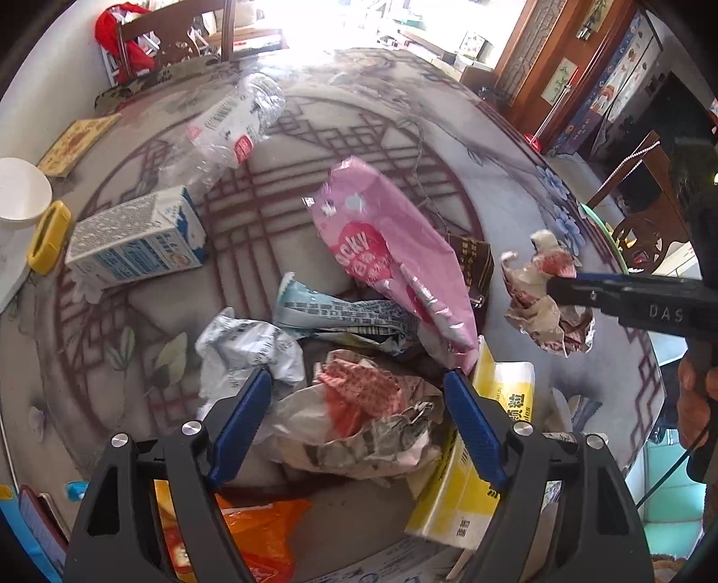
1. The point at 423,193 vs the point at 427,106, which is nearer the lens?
The point at 423,193.
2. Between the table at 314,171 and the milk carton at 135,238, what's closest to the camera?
The milk carton.
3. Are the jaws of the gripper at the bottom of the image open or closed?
Open
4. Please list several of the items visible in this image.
Pink packet, crumpled paper, plastic bottle, yellow box, chairs
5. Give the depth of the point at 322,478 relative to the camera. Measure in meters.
0.140 m.
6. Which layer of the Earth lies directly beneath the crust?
The mantle
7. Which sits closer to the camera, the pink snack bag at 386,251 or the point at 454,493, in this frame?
The point at 454,493.
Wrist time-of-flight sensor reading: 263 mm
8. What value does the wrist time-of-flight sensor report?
The wrist time-of-flight sensor reports 263 mm.
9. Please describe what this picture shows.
A gripper is positioned over a patterned table scattered with crumpled paper, wrappers, boxes and a clear plastic bottle, while another gripper at the right holds a crumpled piece of paper.
